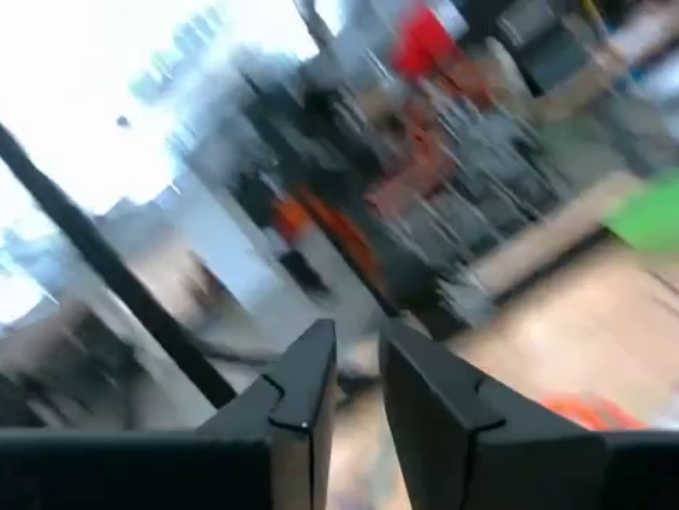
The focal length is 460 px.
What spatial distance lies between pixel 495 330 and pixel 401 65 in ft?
6.049

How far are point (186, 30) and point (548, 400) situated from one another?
3839 millimetres

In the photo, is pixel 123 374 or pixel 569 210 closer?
pixel 569 210

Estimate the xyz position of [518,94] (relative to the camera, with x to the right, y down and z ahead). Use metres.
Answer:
(0.831, -0.751, 2.189)

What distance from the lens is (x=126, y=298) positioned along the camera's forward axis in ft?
2.314

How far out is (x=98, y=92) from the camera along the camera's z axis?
3.515m

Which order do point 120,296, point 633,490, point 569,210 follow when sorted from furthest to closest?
1. point 569,210
2. point 120,296
3. point 633,490

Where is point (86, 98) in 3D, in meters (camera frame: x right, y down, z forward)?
(-2.008, -1.242, 3.487)

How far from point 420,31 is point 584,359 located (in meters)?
1.994

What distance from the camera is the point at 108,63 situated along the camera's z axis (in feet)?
11.045

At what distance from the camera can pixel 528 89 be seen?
2.161 meters

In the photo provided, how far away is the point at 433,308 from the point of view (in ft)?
2.316

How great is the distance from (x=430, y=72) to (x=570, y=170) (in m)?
1.274

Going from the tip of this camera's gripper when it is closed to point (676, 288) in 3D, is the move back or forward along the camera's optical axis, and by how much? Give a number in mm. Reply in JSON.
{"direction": "forward", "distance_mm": 403}

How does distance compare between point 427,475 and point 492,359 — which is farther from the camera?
point 492,359

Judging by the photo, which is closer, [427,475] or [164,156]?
[427,475]

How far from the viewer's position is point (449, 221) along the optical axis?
90.94 inches

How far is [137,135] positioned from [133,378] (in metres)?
2.090

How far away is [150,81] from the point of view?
3.578 meters

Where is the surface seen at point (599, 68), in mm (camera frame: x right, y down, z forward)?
(1128, -813, 2060)

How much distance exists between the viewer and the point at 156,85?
141.16 inches

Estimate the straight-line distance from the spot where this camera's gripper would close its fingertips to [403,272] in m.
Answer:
0.587

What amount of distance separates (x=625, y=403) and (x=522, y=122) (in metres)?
2.023

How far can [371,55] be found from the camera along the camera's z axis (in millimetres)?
2347

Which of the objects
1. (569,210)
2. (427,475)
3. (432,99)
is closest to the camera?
(427,475)

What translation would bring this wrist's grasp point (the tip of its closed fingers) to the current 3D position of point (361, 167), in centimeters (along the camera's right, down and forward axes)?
(1.9, -11.1, 37.7)

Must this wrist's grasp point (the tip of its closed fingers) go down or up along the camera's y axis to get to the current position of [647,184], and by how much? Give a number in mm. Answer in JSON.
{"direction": "up", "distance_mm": 122}
